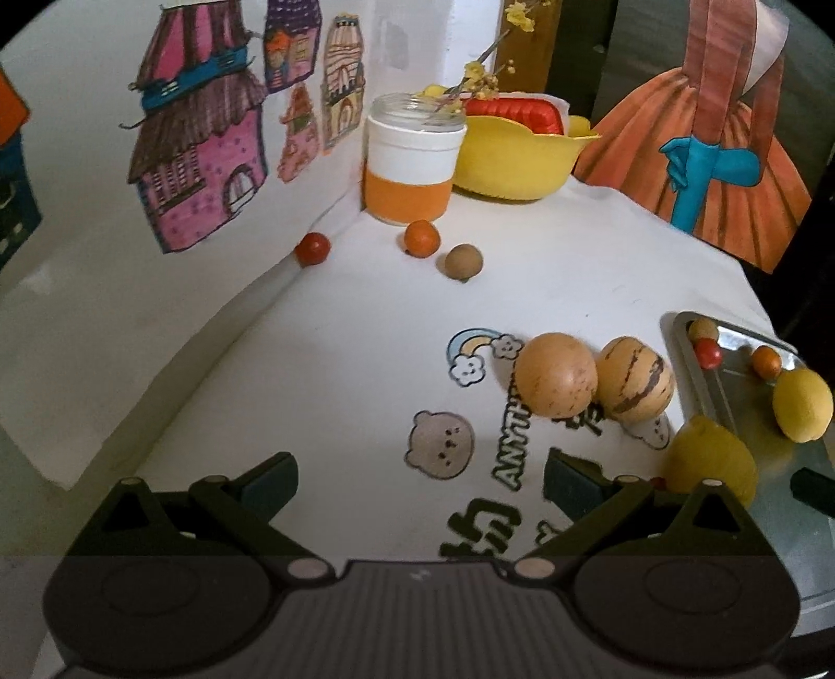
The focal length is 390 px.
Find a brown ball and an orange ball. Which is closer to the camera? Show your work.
Brown ball: at (555, 373), depth ≈ 18.8 cm
Orange ball: at (421, 239), depth ≈ 28.6 cm
Compare the depths: 18.8 < 28.6
Closer to the camera: brown ball
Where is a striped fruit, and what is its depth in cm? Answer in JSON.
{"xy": [636, 383], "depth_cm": 18.2}
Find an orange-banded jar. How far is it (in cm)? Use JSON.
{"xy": [416, 140], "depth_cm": 26.6}
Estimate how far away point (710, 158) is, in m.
0.550
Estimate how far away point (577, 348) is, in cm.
19.2
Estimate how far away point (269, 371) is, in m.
0.205
